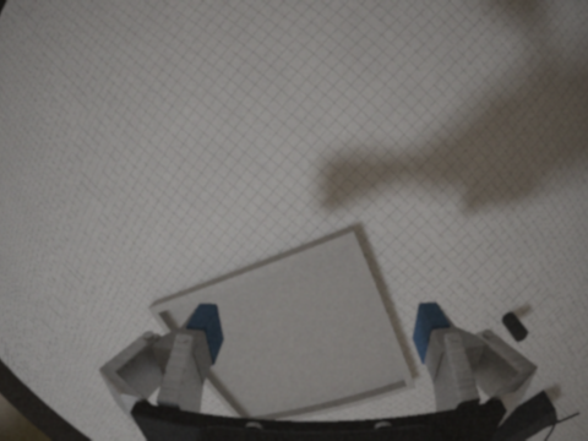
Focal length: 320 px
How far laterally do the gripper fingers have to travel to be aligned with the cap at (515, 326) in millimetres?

Right by 173 mm

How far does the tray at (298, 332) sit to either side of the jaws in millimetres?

Left by 16 mm

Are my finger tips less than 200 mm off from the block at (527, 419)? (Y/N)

N

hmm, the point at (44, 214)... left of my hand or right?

Left

